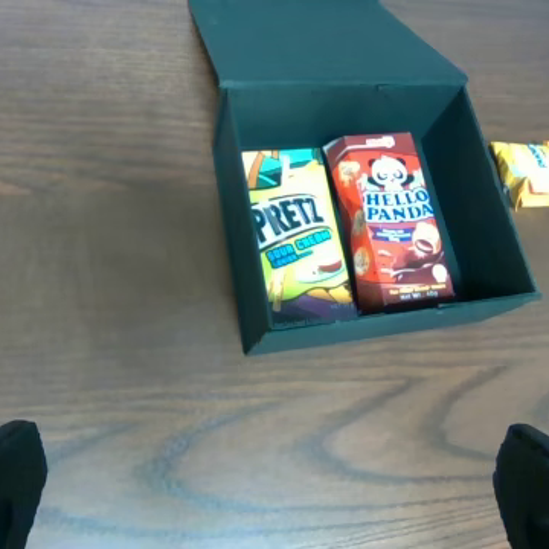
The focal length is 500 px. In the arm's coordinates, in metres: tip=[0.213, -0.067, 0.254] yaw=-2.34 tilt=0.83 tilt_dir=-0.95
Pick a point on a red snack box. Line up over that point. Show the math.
Red snack box: pixel (403, 276)
Where the gripper would land: (188, 457)
Error right in the picture ≈ 0.145 m
Error up in the picture ≈ 0.125 m
Picture right, in the arm's axes = (cos(yaw), sin(yaw)) = (cos(-2.34), sin(-2.34)) = (-0.696, -0.718)
Picture up, in the arm's axes = (-sin(yaw), cos(yaw)) = (0.718, -0.696)
Move = error right × picture right + error up × picture up = 0.145 × (-0.696, -0.718) + 0.125 × (0.718, -0.696) = (-0.011, -0.191) m
New position = tip + move = (0.213, -0.067) + (-0.011, -0.191) = (0.202, -0.258) m
Distance to move = √((-0.011)² + (-0.191)²) = 0.191 m
Lined up before the move (within 0.02 m)? 0.191 ≥ 0.02, so no
